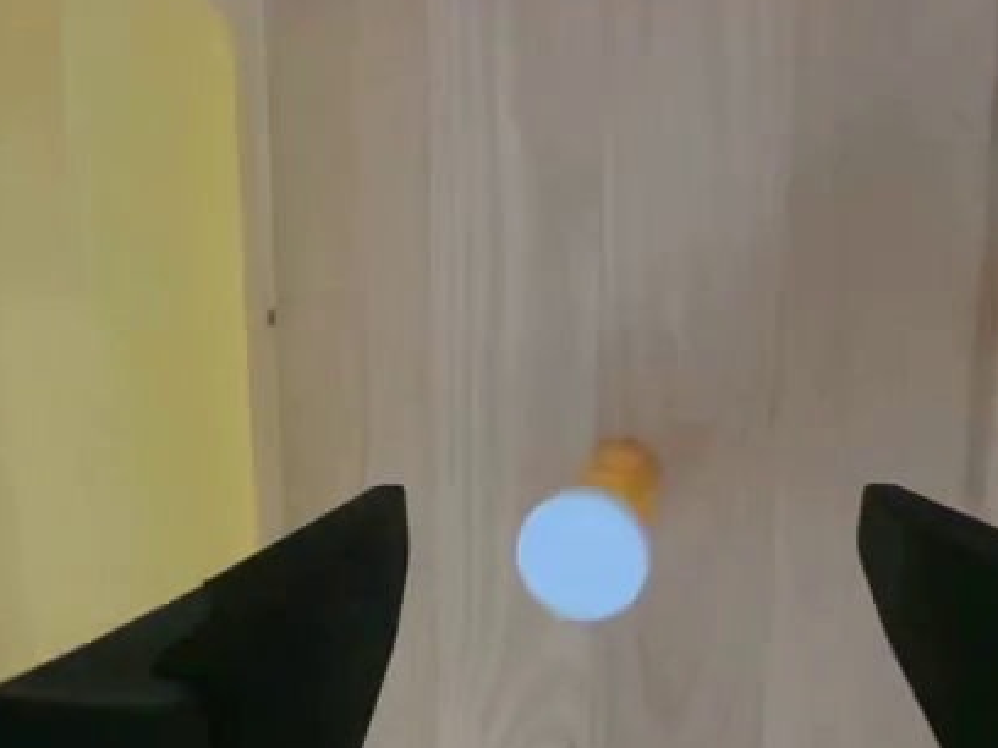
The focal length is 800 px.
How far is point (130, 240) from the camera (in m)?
0.231
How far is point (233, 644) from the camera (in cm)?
6.5
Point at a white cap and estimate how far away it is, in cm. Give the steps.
Pixel: (585, 561)
Endpoints: (517, 554), (649, 554)
Apparent size = 649 - 517 = 132 px
True size ≈ 2.6 cm
Distance = focal length · true size / apparent size = 800 · 2.6 / 132 = 15.8 cm
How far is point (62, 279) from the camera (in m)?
0.237
